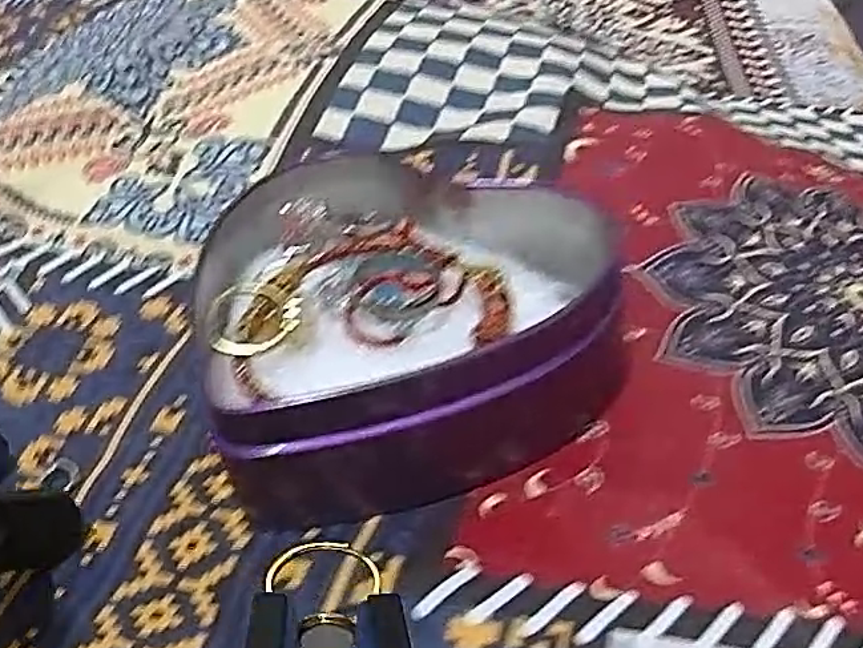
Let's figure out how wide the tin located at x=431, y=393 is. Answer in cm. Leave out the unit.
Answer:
8.9
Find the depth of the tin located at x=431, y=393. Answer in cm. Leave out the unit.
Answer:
15.2
